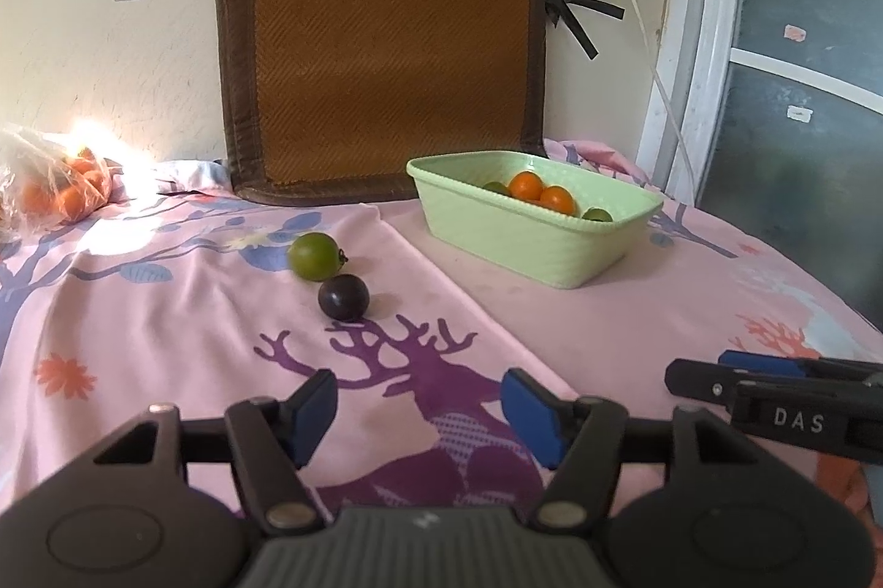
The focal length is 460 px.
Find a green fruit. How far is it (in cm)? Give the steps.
Pixel: (314, 256)
Opposite edges: (297, 275), (333, 239)
Apparent size = √((333 - 297)² + (275 - 239)²) = 51 px
Physical size ≈ 3.0 cm
Distance from the camera = focal length × physical size / apparent size = 460 × 3.0 / 51 = 27.1 cm
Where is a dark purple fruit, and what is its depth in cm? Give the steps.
Pixel: (345, 297)
Opposite edges: (317, 297), (369, 297)
Apparent size = 369 - 317 = 52 px
Physical size ≈ 2.6 cm
Distance from the camera = focal length × physical size / apparent size = 460 × 2.6 / 52 = 23.0 cm
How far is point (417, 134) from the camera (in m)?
0.50
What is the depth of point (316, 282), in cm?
26.4
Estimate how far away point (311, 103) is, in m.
0.44
